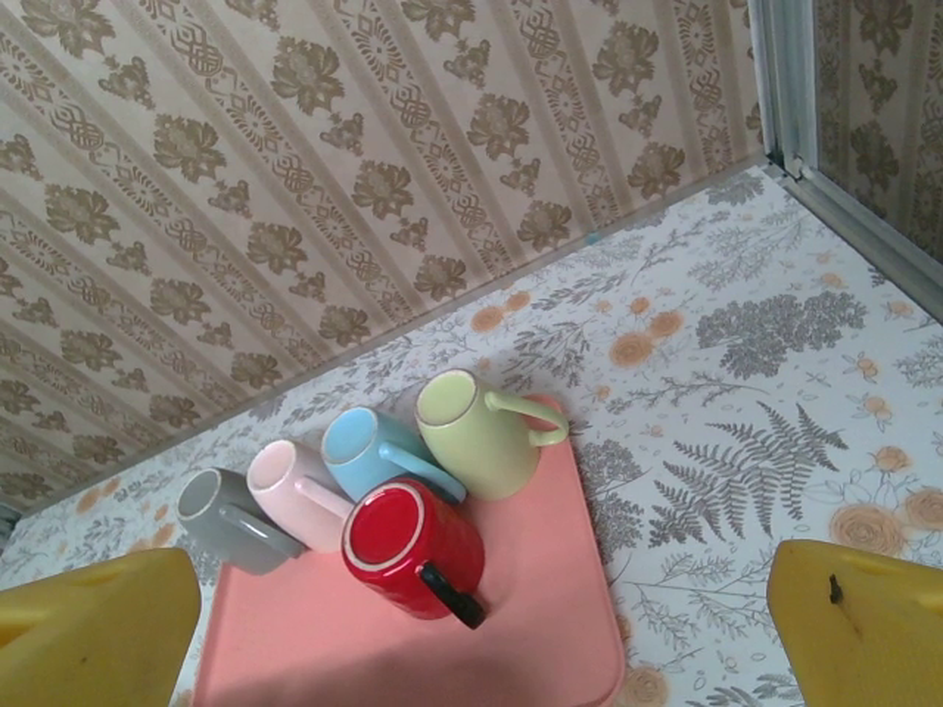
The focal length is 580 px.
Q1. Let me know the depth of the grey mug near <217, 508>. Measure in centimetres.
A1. about 50.6 centimetres

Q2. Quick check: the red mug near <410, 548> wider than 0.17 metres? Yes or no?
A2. no

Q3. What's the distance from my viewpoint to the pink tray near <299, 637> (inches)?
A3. about 19.7 inches

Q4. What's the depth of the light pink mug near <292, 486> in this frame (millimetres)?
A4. about 487 millimetres

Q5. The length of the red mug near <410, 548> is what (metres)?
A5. about 0.113 metres

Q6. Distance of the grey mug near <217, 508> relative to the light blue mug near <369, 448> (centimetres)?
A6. about 16.1 centimetres

